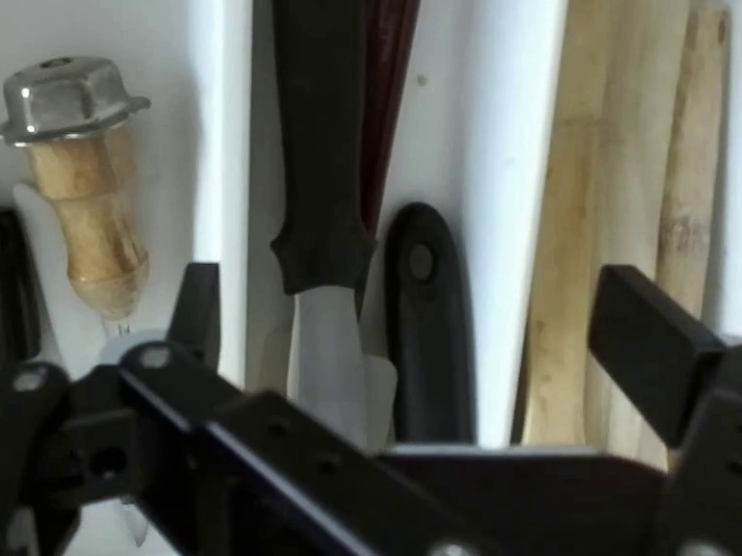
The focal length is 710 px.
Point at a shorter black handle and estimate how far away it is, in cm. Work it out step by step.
Pixel: (430, 335)
Opposite edges: (386, 326), (471, 322)
Size in the image = √((471 - 386)² + (326 - 322)²) = 85 px
Actual size ≈ 3.1 cm
Depth = focal length × actual size / size in the image = 710 × 3.1 / 85 = 25.9 cm
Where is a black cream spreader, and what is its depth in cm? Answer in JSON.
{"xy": [323, 151], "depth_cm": 22.5}
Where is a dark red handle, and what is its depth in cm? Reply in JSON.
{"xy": [393, 44], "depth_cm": 23.0}
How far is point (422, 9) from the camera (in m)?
0.236
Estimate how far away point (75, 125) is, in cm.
19.5
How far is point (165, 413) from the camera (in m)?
0.102
